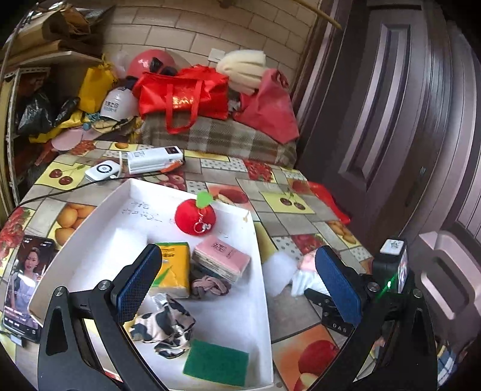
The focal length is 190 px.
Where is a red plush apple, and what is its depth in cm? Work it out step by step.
Location: (194, 217)
Opposite edges: (177, 226), (212, 207)
Size in the image = sqrt((212 - 177)^2 + (226 - 207)^2) = 40 px
Physical size ≈ 6.7 cm
Depth = focal length * physical size / size in the image = 190 * 6.7 / 40 = 31.8 cm
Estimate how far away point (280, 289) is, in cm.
24.5
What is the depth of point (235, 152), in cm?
83.2
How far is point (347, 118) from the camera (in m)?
0.836
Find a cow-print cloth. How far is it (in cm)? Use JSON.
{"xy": [167, 327], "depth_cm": 13.0}
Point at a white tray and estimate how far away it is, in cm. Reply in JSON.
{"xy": [136, 216], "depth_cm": 29.6}
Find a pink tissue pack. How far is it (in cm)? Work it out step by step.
Location: (214, 254)
Opposite edges: (197, 244), (243, 271)
Size in the image = sqrt((243 - 197)^2 + (271 - 244)^2) = 53 px
Physical size ≈ 7.3 cm
Depth = focal length * physical size / size in the image = 190 * 7.3 / 53 = 26.2 cm
